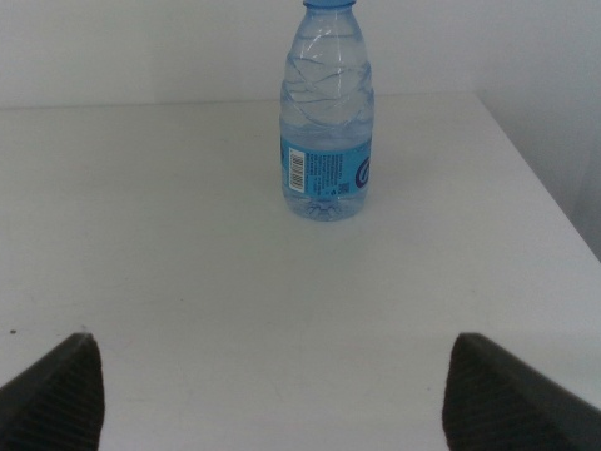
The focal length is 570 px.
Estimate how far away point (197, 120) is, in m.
0.581
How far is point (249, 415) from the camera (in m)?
0.291
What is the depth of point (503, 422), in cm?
9.4
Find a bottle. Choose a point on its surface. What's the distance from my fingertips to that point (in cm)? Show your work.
Where the fingertips would meet: at (275, 375), depth ~ 11.9 cm
Bottle: at (326, 93), depth ~ 36.4 cm
Ahead = object depth - fingertip depth = 36.4 - 11.9 = 24.5 cm
Right of the fingertips ~ 4.6 cm
Down from the fingertips ~ -11.6 cm
Straight-line distance = sqrt(ahead**2 + right**2 + down**2) = sqrt(24.5**2 + 4.6**2 + (-11.6)**2) = 27.5 cm
